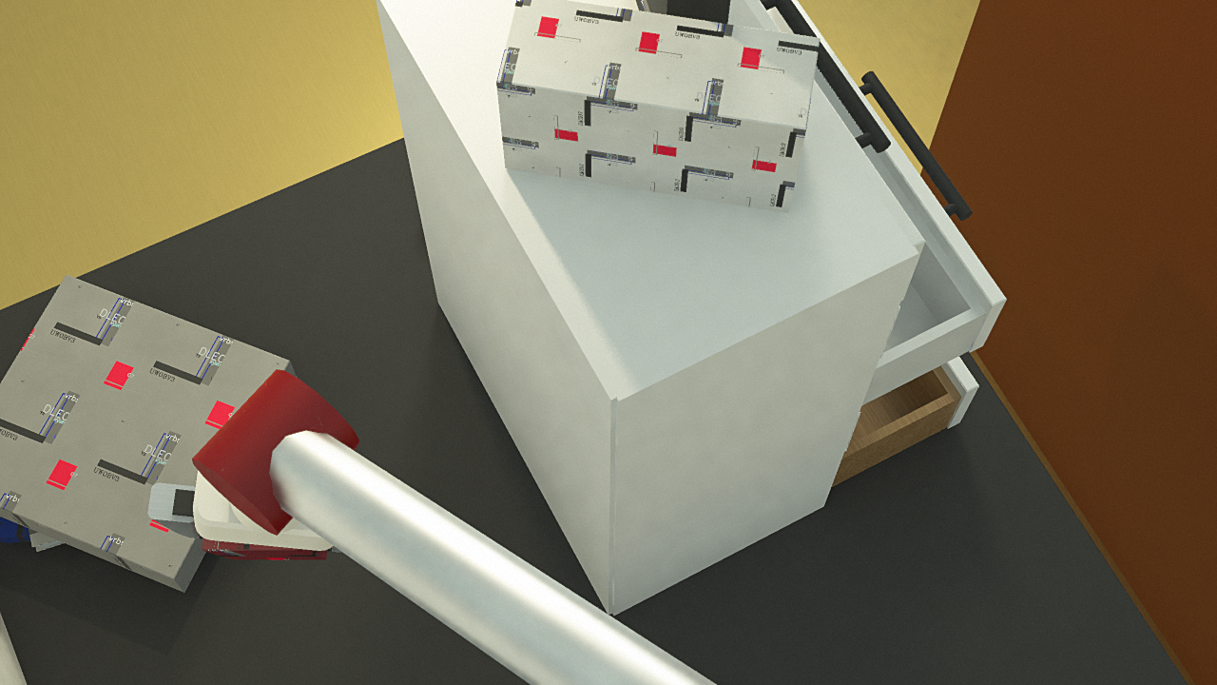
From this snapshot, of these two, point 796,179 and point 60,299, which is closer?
point 796,179

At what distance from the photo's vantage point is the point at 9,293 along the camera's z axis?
2.341m

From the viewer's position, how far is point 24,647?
132.7 centimetres

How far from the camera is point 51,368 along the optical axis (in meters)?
1.356

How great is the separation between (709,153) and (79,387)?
25.89 inches

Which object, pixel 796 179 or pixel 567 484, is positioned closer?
pixel 796 179

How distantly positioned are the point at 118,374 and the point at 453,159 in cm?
45.2

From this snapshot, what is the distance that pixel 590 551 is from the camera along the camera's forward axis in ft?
4.161

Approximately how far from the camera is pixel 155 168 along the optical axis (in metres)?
2.426

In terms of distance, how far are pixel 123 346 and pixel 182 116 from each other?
1172mm

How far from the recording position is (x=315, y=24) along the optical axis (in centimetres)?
253.1

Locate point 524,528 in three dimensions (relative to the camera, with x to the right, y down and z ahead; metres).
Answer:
(-0.069, 0.153, 1.370)

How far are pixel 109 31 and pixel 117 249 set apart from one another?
1.236 ft

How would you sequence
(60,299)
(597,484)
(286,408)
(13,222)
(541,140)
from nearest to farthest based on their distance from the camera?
(286,408) < (541,140) < (597,484) < (60,299) < (13,222)

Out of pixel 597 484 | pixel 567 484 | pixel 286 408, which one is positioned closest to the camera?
pixel 286 408

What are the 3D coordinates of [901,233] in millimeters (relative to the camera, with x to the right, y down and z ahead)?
(171, -64, 971)

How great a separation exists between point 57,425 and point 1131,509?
4.353 feet

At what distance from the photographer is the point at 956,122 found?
6.761 feet

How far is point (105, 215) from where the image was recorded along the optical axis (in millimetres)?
2393

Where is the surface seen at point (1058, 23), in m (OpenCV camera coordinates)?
(0.471, -0.334, 1.740)

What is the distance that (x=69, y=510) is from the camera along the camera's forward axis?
130.6cm

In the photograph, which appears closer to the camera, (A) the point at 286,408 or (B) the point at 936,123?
(A) the point at 286,408

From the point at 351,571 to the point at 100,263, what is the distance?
1.169m
